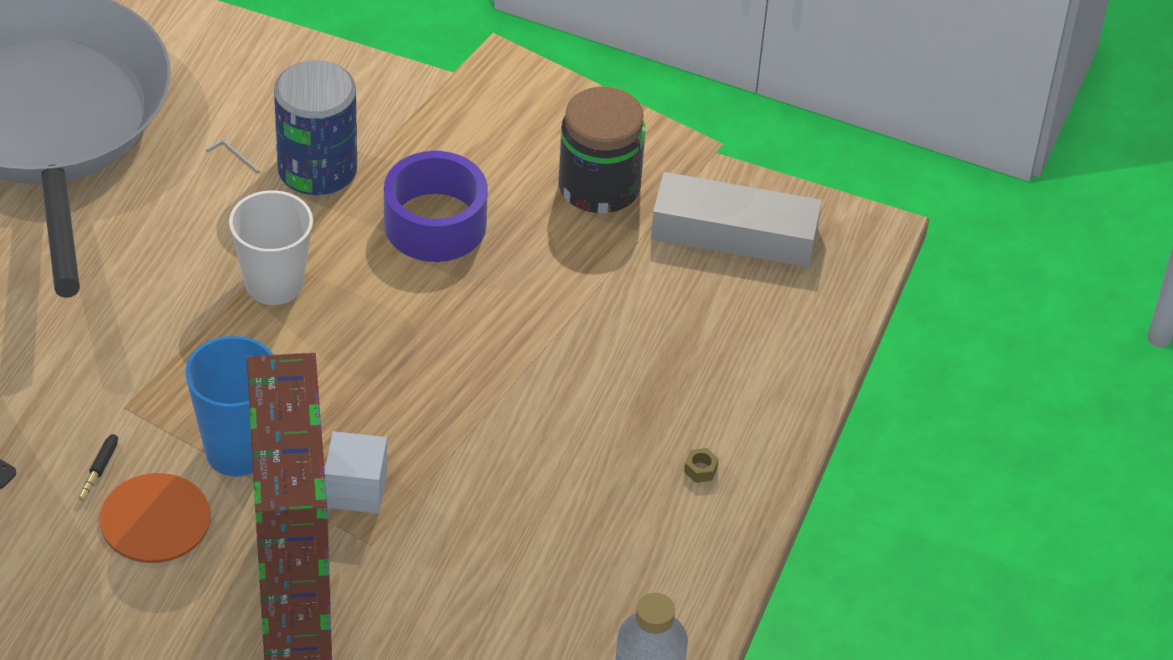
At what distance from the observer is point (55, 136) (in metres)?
2.878

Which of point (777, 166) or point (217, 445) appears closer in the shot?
point (217, 445)

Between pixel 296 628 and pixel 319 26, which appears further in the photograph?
pixel 319 26

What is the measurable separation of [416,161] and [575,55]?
1.156 metres

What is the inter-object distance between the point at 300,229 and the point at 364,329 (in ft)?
0.348

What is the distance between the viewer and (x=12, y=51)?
9.677 feet

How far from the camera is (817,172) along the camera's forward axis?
383.1 centimetres

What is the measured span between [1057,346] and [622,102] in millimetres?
1029

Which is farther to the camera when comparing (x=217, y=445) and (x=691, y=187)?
(x=691, y=187)

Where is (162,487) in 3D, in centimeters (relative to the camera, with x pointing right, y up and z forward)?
(-36.0, -13.3, 261.5)

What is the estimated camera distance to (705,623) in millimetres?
2552

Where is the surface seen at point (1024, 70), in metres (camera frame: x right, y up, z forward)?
(0.527, 0.312, 3.706)

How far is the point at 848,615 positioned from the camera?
338.9cm

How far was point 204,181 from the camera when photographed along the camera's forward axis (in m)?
2.855

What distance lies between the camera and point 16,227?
2807 millimetres

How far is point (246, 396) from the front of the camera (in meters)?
2.633

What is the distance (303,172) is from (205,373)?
292mm
